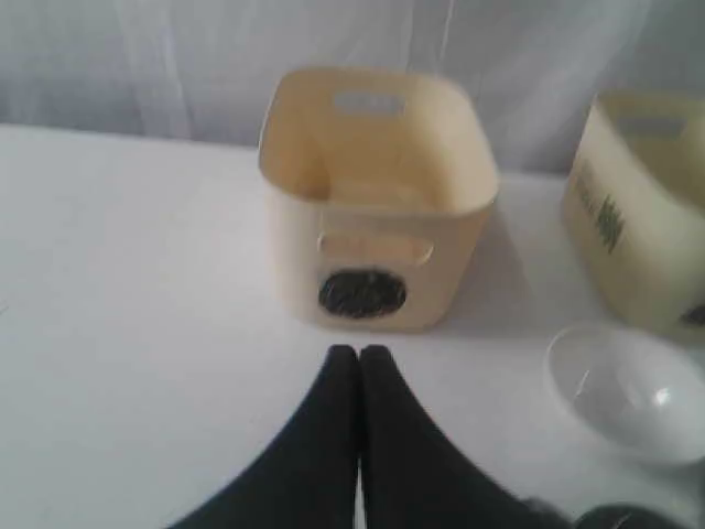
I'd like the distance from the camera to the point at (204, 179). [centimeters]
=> 61.0 cm
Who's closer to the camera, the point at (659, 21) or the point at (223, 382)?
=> the point at (223, 382)
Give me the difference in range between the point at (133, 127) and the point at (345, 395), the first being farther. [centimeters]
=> 63.3 cm
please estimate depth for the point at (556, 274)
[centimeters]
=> 53.2 cm
